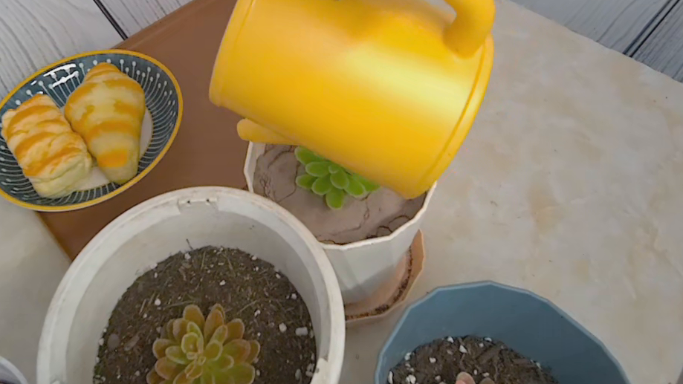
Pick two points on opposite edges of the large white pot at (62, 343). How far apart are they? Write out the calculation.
Physical size ≈ 16.0 cm
Opposite edges: (43, 326), (338, 380)
Size in pixels = √((338 - 43)² + (380 - 326)²) = 300 px
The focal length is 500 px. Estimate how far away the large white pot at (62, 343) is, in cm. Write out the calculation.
Distance from the camera = focal length × physical size / size in pixels = 500 × 16.0 / 300 = 26.7 cm
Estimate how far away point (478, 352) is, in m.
0.314
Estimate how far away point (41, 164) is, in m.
0.438
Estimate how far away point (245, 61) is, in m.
0.227
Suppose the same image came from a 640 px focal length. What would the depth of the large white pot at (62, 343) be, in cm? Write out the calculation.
Distance from the camera = focal length × physical size / size in pixels = 640 × 16.0 / 300 = 34.1 cm
